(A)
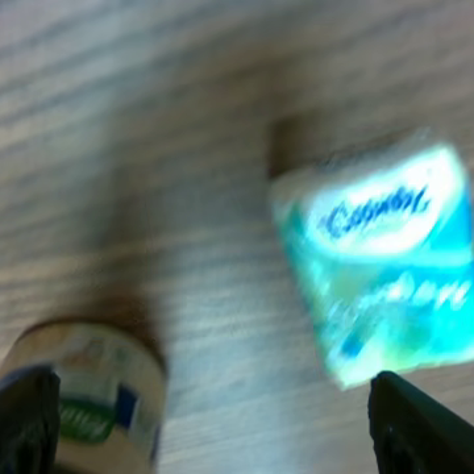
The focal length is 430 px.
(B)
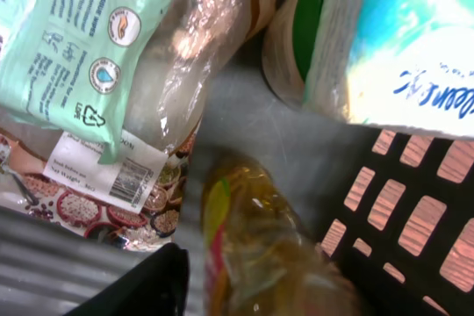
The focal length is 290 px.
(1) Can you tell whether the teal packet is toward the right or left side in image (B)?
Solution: left
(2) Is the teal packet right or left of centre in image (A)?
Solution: right
